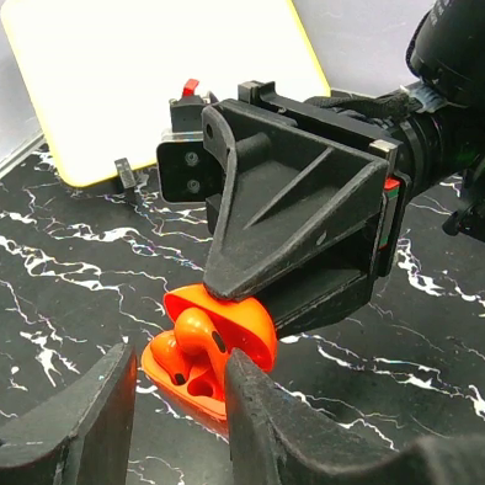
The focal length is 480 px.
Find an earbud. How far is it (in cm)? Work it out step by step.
Position in the image: (164, 347)
Opposite edges: (159, 336), (184, 382)
Size in pixels = √((184 - 159)² + (382 - 336)²) = 52 px
Real size ≈ 1.8 cm
Depth = focal length × real size / size in pixels = 480 × 1.8 / 52 = 16.6 cm
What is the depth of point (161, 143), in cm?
27.9
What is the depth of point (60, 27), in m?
0.48
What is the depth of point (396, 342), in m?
0.36
